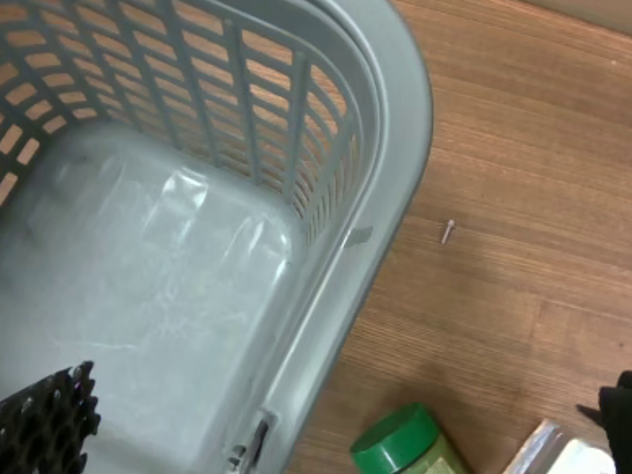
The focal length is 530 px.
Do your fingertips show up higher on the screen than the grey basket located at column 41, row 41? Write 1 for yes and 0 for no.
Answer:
0.
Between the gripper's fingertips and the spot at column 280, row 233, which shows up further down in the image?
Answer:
In the image, the gripper's fingertips appear further down.
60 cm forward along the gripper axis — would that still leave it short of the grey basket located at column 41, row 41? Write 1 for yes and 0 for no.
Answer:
0
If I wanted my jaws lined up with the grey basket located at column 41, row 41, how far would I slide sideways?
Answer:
Maybe 19.9 cm left.
